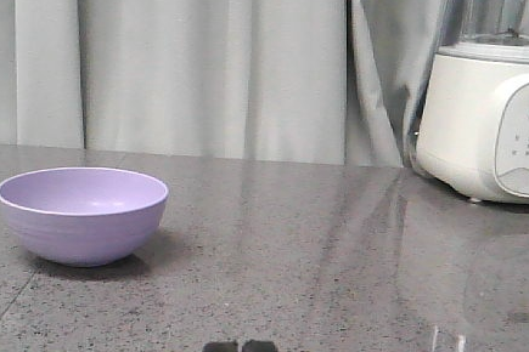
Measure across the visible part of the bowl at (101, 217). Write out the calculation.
Actual size: about 11.5 cm
Edge pixels: (4, 217), (161, 217)
Size in pixels = 161 - 4 = 157 px
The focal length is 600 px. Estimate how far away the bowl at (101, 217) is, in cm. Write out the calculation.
Depth = focal length * actual size / size in pixels = 600 * 11.5 / 157 = 43.9 cm
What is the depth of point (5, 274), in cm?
46.1
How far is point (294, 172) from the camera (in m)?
0.823
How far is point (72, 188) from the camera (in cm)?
54.2
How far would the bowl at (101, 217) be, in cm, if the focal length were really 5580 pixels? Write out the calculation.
Depth = focal length * actual size / size in pixels = 5580 * 11.5 / 157 = 408.7 cm
